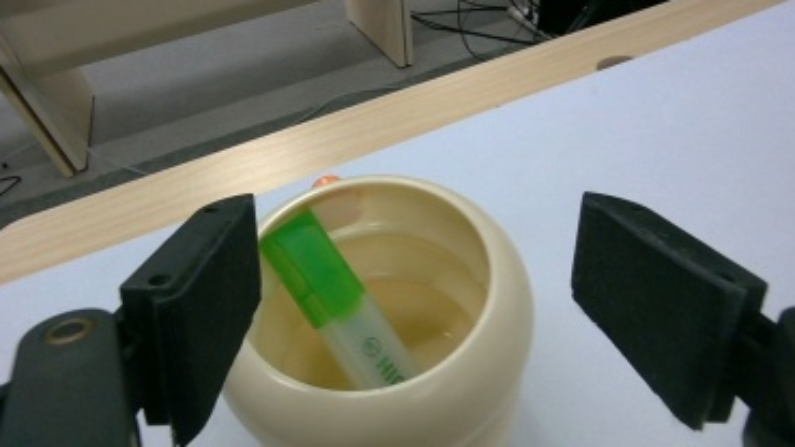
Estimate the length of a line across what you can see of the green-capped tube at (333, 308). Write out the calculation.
Actual size ≈ 2.2 cm
Edge pixels: (312, 324), (364, 288)
Apparent size = √((364 - 312)² + (324 - 288)²) = 63 px
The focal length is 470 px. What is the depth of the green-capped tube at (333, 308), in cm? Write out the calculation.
Distance from the camera = focal length · actual size / apparent size = 470 · 2.2 / 63 = 16.4 cm
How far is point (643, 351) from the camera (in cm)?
8.1
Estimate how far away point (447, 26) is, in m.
2.022
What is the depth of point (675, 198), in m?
0.284
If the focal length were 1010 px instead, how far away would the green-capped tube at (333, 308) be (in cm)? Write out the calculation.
Distance from the camera = focal length · actual size / apparent size = 1010 · 2.2 / 63 = 35.3 cm
